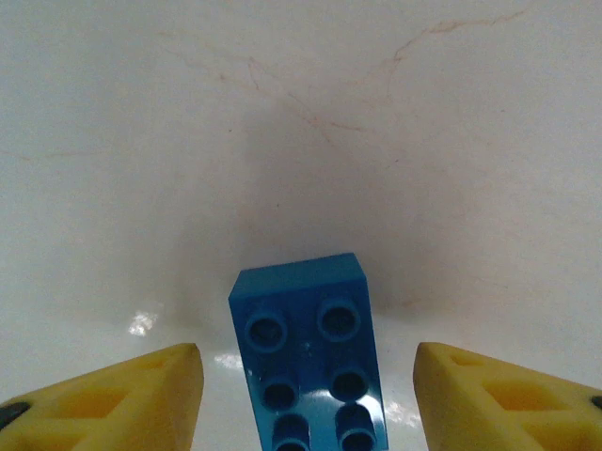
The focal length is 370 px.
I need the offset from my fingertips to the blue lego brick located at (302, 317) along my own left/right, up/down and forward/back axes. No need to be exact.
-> 1 mm to the left, then 17 mm up, then 3 mm back
